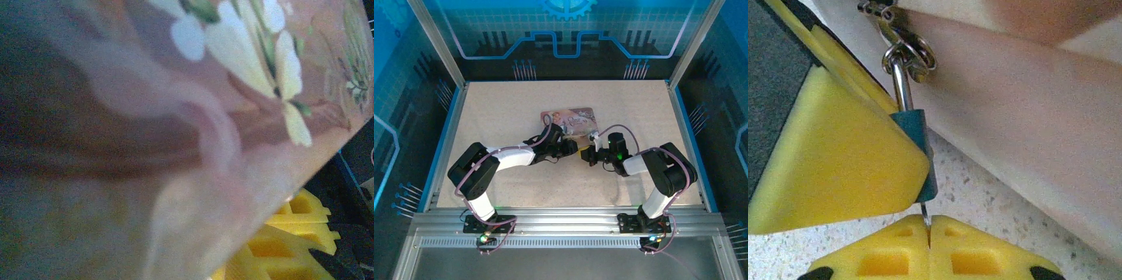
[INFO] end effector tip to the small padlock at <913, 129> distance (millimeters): 32
